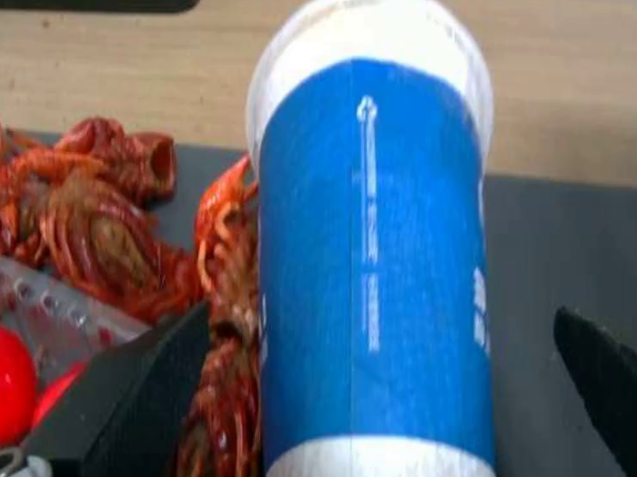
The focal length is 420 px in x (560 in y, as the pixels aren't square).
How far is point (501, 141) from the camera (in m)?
0.255
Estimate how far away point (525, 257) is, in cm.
19.6
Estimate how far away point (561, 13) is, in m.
0.366
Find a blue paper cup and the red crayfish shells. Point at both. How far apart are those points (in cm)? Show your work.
Blue paper cup: pixel (373, 269), depth ≈ 9.9 cm
Red crayfish shells: pixel (86, 219), depth ≈ 16.4 cm
Offset across the image ≈ 11.1 cm
Depth offset = 16.4 − 9.9 = 6.5 cm
Distance = √(offset across the image² + depth offset²) = √(11.1² + 6.5²) = 12.9 cm
